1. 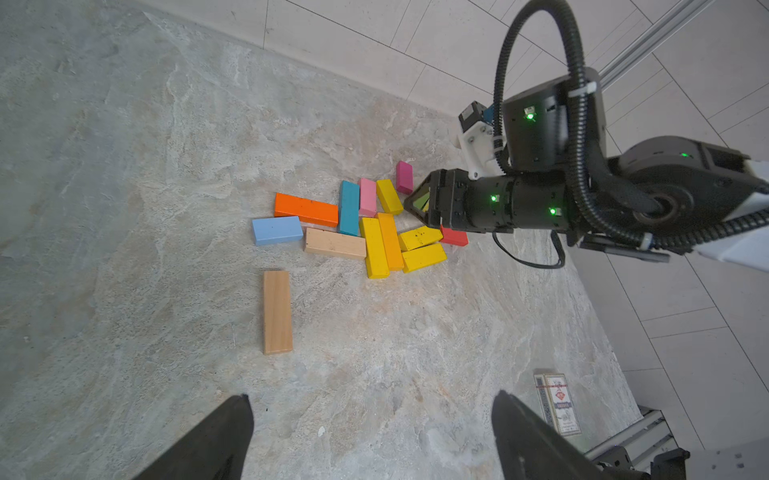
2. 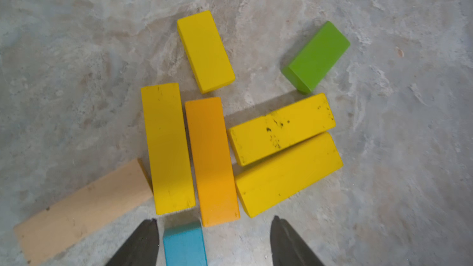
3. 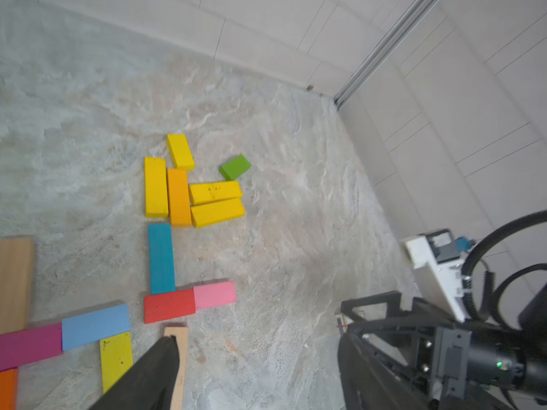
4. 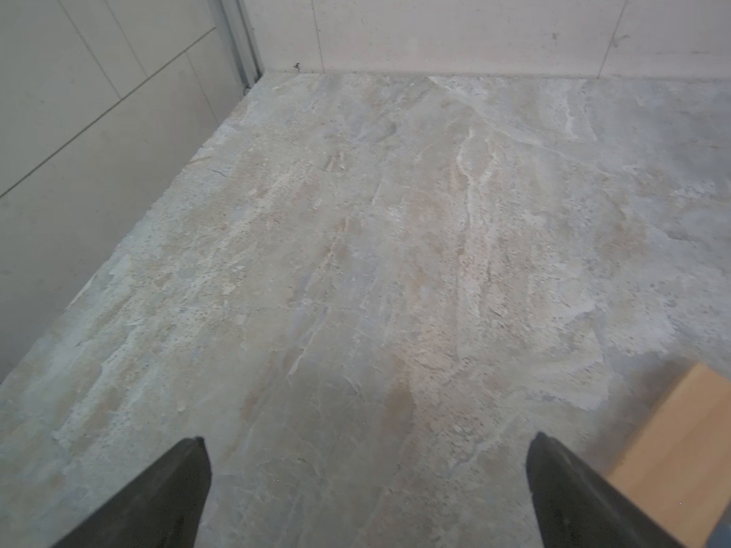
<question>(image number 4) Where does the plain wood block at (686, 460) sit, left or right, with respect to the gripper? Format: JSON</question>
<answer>{"answer": "right"}</answer>
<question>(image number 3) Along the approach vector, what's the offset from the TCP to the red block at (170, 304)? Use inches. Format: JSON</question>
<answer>{"answer_in": 5.8}</answer>
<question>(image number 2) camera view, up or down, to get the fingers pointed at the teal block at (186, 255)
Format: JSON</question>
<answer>{"answer": "down"}</answer>
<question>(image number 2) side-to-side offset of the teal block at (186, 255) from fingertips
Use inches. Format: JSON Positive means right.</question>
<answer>{"right_in": -0.9}</answer>
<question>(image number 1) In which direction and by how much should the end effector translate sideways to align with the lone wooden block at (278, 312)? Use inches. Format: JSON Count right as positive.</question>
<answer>{"right_in": -4.2}</answer>
